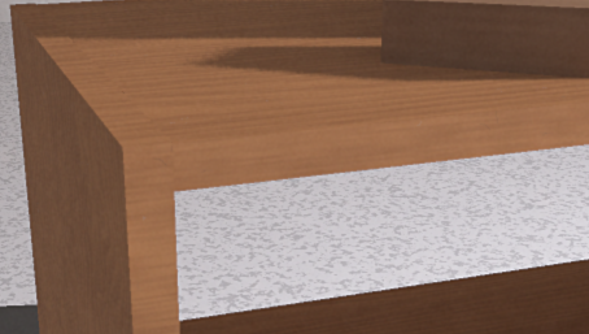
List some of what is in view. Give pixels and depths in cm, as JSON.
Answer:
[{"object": "block", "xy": [500, 30], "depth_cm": 31.0}]

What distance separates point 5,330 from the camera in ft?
4.022

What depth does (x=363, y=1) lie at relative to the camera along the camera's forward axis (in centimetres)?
46.5

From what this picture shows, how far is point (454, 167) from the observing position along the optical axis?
2063 millimetres

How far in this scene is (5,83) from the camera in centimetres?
284.1

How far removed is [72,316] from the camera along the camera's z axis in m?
0.365

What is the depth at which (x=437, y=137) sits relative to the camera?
10.27 inches

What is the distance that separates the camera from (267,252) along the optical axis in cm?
160.7

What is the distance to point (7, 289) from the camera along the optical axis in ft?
4.787
